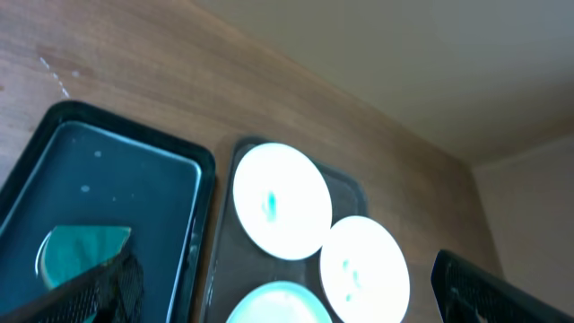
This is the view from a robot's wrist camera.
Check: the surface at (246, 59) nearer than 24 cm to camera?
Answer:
No.
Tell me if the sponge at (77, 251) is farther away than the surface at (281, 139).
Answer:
No.
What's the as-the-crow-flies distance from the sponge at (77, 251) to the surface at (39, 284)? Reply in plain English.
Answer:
I'd say 4.6 cm.
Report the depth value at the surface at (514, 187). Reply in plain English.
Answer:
88.9 cm, roughly.
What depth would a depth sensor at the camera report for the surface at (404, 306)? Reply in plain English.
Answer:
Roughly 50.4 cm.
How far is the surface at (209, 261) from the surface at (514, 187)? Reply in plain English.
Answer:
The distance is about 95.4 cm.
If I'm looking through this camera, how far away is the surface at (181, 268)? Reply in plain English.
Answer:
Looks like 34.6 cm.
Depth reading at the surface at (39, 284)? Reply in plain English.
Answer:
About 27.1 cm from the camera.
